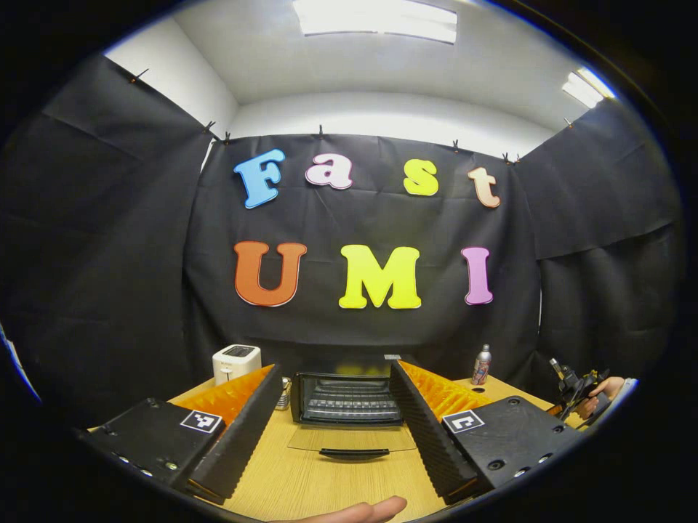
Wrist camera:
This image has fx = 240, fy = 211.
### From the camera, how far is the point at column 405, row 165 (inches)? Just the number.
42.4

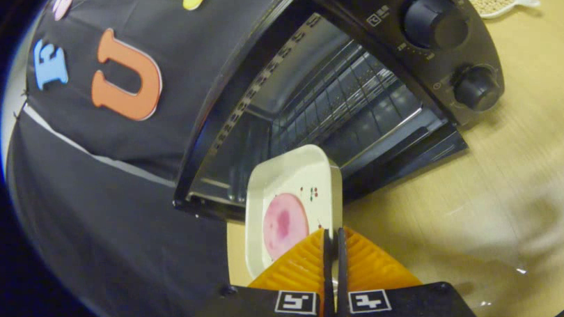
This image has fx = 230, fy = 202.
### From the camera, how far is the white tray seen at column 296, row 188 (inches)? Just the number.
7.9

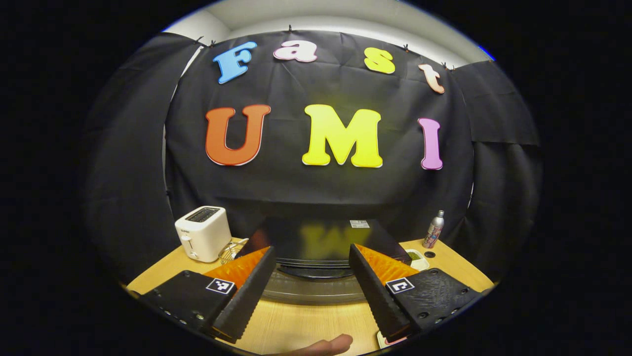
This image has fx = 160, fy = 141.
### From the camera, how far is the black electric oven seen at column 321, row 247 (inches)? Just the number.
10.4

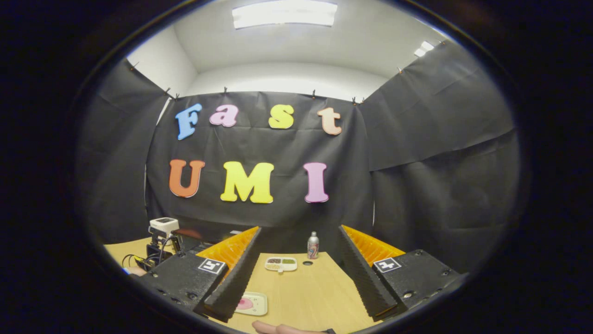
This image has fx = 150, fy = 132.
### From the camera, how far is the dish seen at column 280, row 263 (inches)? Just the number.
24.1

